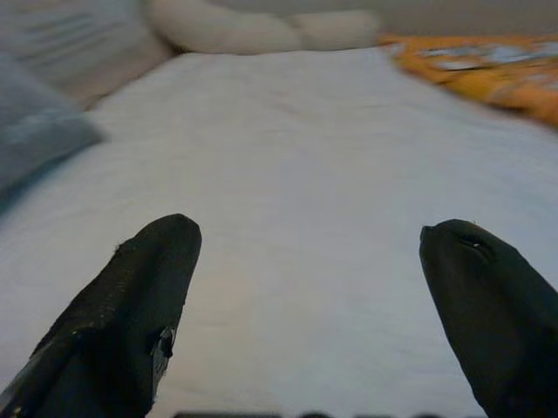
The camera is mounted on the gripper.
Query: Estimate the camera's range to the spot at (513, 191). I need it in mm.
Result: 449
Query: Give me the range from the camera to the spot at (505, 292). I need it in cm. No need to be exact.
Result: 7
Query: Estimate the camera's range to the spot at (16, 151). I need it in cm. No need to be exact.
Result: 47
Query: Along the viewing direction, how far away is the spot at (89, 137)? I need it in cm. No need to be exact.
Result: 60
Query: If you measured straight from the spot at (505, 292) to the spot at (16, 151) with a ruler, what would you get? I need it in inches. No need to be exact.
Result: 22
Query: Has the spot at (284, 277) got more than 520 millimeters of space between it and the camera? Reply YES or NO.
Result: NO
